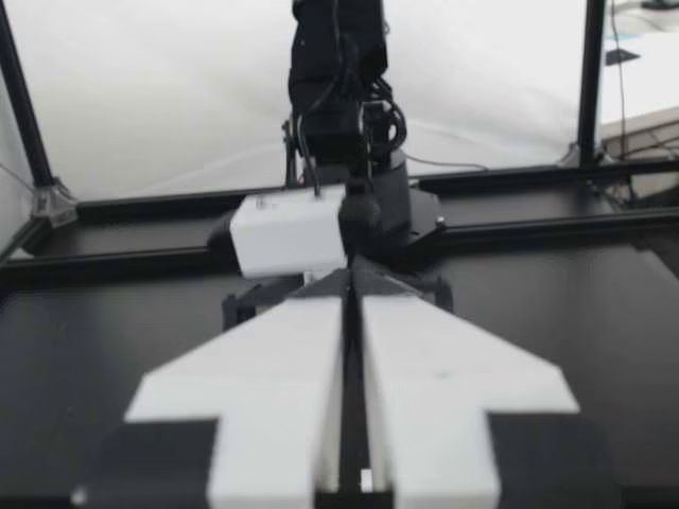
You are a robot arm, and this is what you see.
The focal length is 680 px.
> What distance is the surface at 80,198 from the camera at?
97.6 centimeters from the camera.
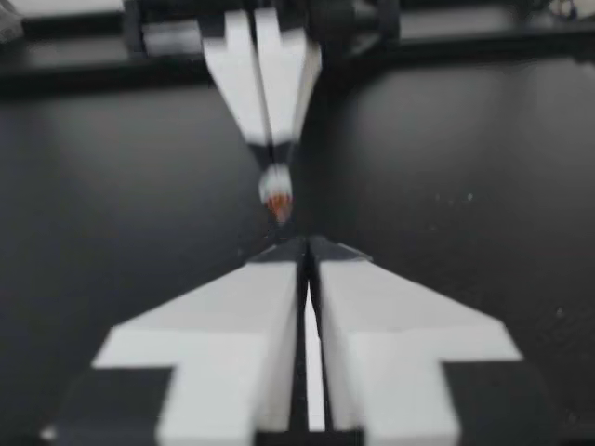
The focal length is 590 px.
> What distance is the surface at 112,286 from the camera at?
44.0 centimeters from the camera.
